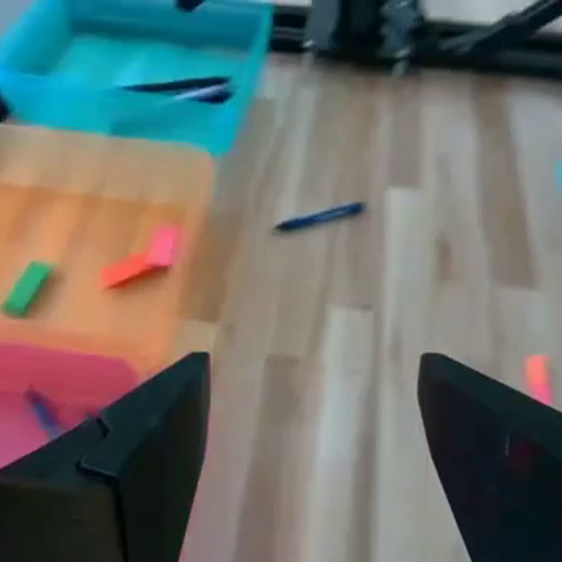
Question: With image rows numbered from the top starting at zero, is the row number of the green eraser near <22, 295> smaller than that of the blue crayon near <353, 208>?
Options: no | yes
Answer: no

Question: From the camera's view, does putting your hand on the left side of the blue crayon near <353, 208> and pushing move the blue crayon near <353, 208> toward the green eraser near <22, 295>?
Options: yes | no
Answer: no

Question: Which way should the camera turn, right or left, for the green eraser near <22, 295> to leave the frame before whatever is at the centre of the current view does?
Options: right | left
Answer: right

